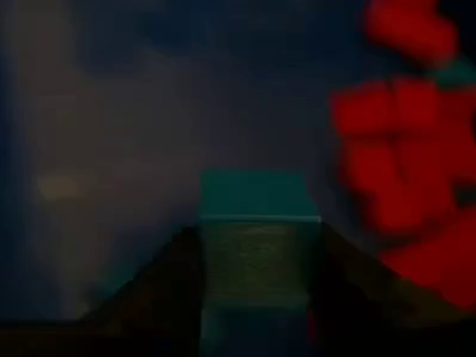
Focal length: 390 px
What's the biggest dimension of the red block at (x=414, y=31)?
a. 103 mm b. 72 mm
b. 72 mm
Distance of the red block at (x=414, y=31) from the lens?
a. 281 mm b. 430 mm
a. 281 mm
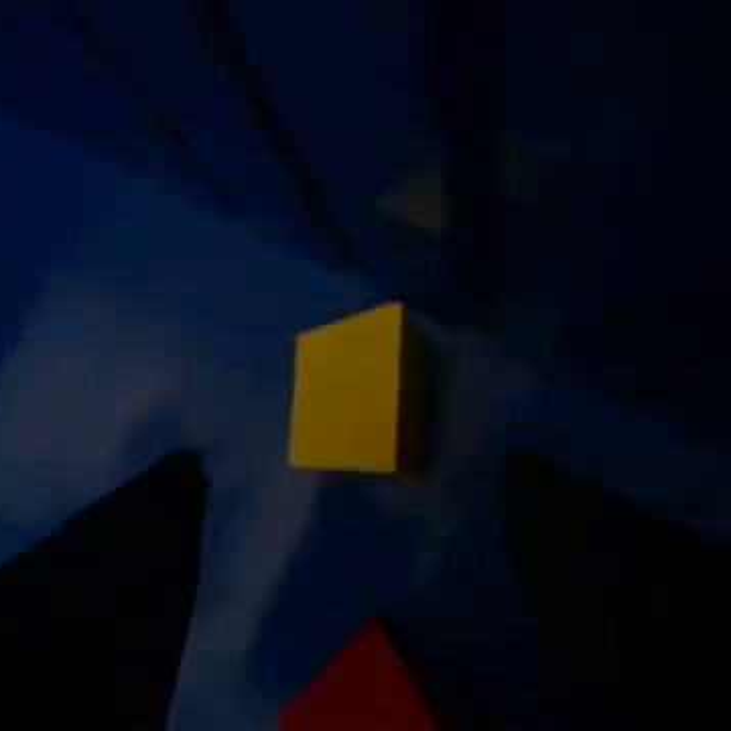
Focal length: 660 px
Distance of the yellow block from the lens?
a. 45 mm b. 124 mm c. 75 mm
b. 124 mm
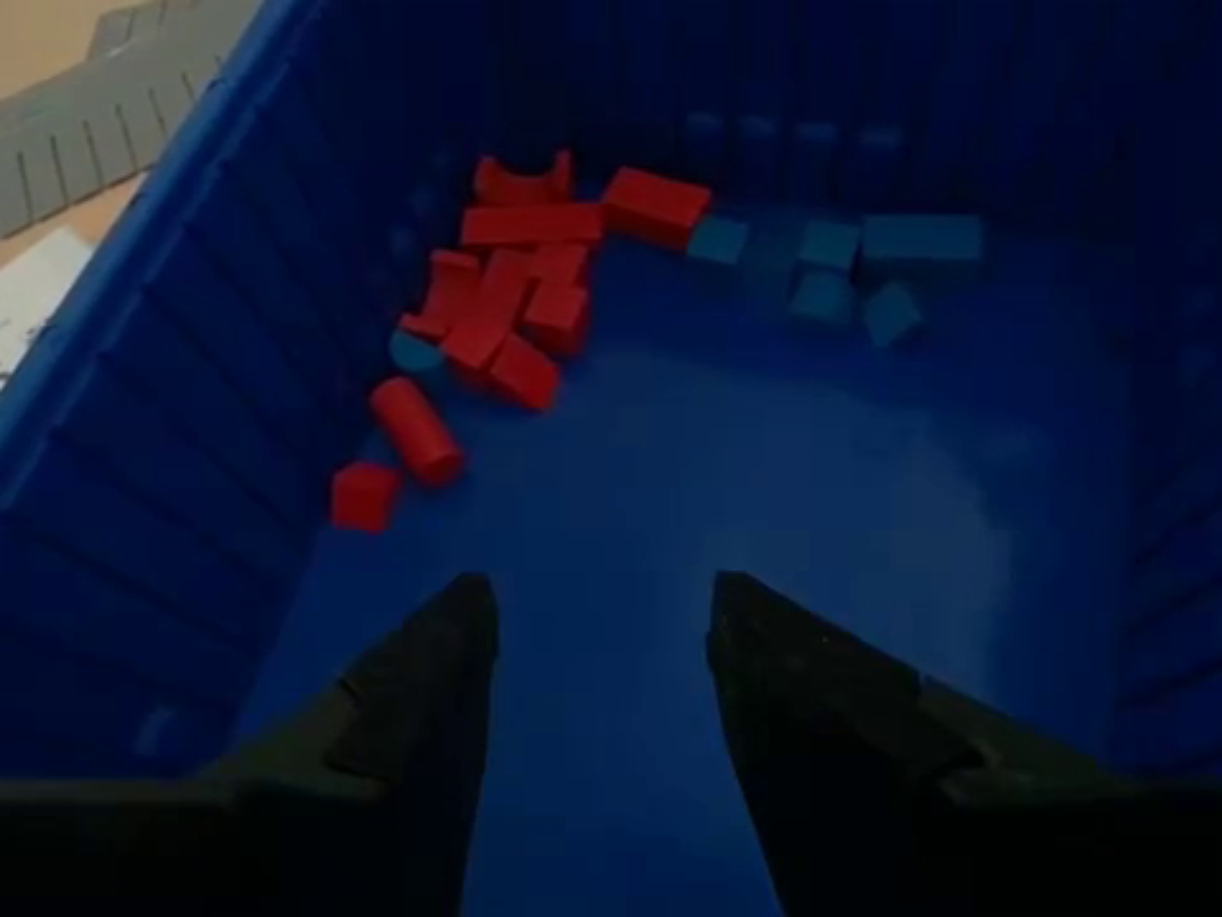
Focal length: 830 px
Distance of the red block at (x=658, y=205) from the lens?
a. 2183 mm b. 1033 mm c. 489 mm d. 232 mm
c. 489 mm
